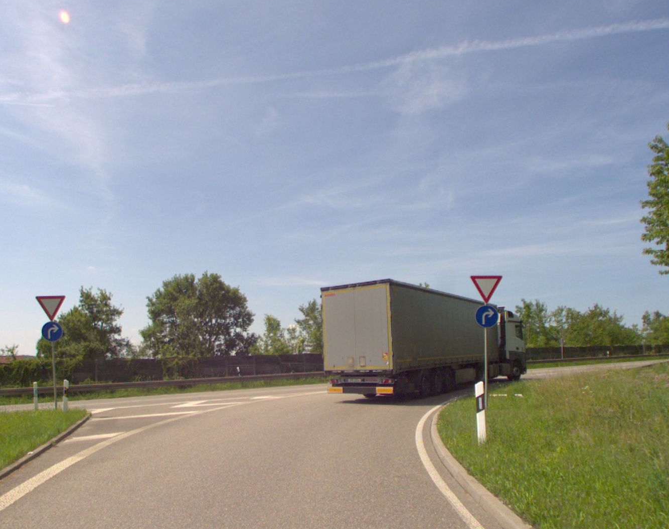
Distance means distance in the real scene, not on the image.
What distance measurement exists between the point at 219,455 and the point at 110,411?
949cm

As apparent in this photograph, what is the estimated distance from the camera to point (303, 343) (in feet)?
116

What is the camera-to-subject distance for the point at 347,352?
52.9 feet

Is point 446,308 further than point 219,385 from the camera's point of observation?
No

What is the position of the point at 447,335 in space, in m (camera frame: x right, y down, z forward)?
(4.38, 2.87, 20.33)

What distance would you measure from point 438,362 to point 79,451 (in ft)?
47.1

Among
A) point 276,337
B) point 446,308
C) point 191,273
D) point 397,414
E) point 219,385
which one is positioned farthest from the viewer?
point 191,273

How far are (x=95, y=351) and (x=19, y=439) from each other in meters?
31.6

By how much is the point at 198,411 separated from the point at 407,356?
279 inches

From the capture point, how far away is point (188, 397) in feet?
70.8

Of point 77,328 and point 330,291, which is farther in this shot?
point 77,328

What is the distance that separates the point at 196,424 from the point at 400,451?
536 centimetres

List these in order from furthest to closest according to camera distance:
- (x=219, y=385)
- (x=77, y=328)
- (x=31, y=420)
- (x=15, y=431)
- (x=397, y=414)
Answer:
1. (x=77, y=328)
2. (x=219, y=385)
3. (x=397, y=414)
4. (x=31, y=420)
5. (x=15, y=431)

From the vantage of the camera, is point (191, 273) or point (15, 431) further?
point (191, 273)

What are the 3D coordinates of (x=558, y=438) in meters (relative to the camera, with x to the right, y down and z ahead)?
(3.53, 2.78, 8.21)

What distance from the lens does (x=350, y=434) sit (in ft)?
30.7

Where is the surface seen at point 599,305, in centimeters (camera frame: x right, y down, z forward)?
(3862, 667, 8064)

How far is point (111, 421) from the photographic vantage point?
1170 cm

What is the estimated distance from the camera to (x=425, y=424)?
10910 millimetres

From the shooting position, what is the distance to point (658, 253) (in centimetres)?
1550

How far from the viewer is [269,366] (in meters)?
31.7

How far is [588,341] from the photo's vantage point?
214 ft

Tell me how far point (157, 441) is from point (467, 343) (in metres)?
16.9
